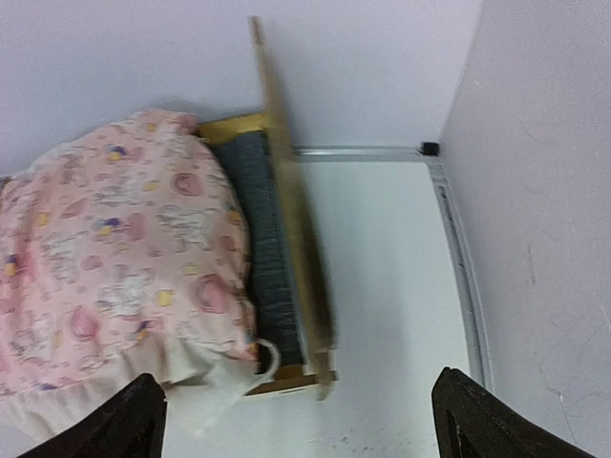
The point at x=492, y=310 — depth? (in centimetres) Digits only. 36.0
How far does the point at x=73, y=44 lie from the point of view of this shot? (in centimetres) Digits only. 36.3
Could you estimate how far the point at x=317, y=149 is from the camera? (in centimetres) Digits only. 55.8
